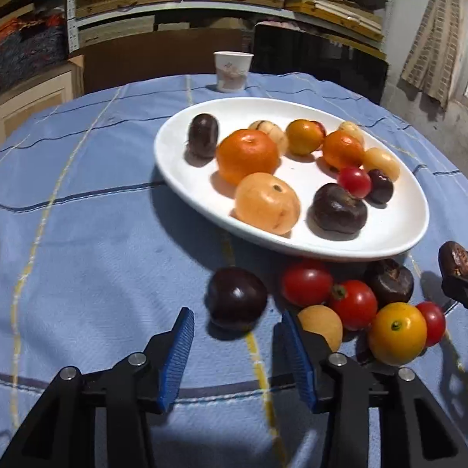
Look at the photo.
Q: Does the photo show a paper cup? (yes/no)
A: Yes.
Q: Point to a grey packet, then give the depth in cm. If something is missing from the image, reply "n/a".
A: n/a
